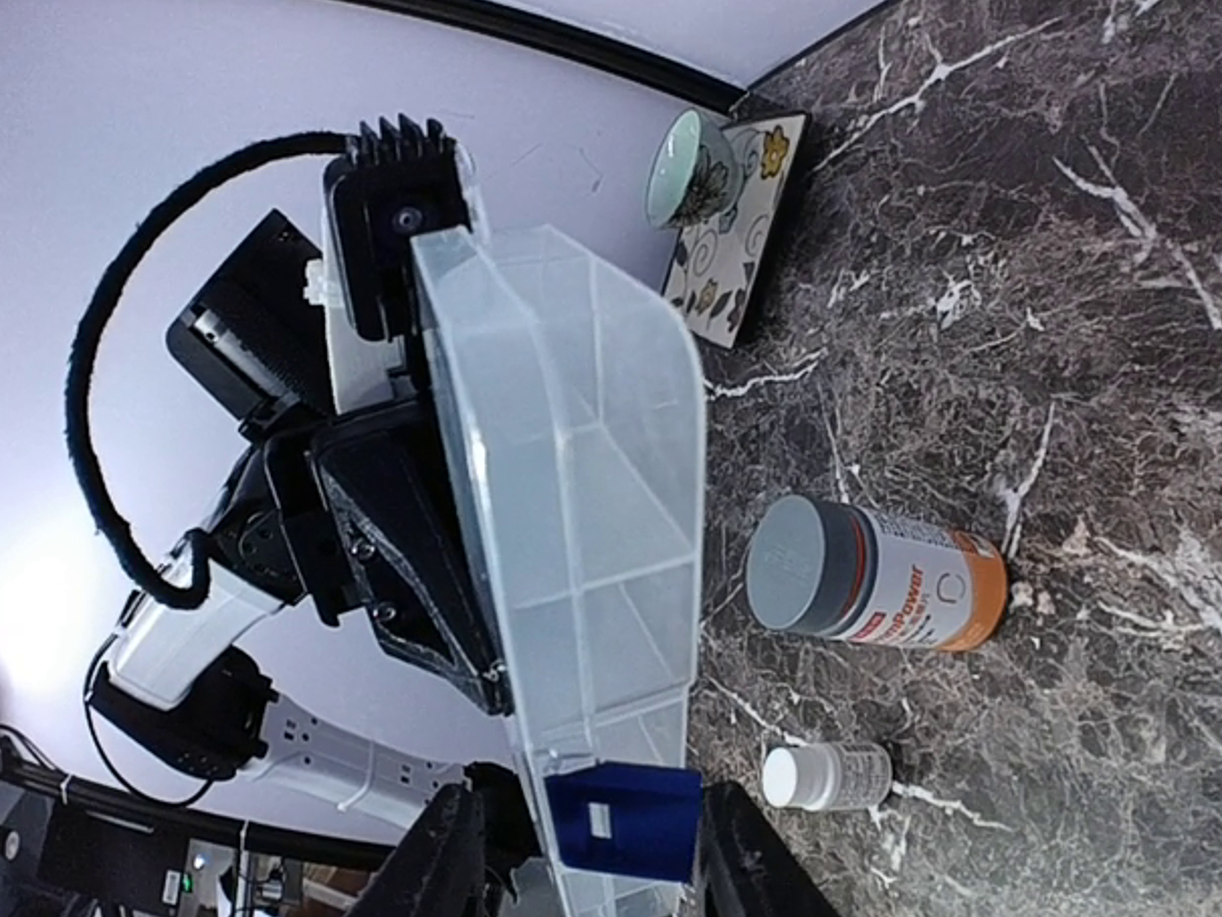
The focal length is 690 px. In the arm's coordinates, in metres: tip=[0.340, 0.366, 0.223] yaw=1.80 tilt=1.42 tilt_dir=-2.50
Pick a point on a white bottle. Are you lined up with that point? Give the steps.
White bottle: at (823, 774)
Where the gripper would land if lowered vertically: (1190, 766)
Offset right in the picture: about -0.148 m
Offset up in the picture: about 0.049 m
Picture right, in the arm's axes = (cos(yaw), sin(yaw)) = (cos(1.80), sin(1.80)) = (-0.227, 0.974)
Picture up, in the arm's axes = (-sin(yaw), cos(yaw)) = (-0.974, -0.227)
Move = offset right * picture right + offset up * picture up = -0.148 * (-0.227, 0.974) + 0.049 * (-0.974, -0.227) = (-0.014, -0.155) m
New position = tip + move = (0.340, 0.366) + (-0.014, -0.155) = (0.326, 0.211) m
Distance to move = sqrt((-0.014)^2 + (-0.155)^2) = 0.156 m
Lined up (within 0.02 m)? 0.156 >= 0.02, so no
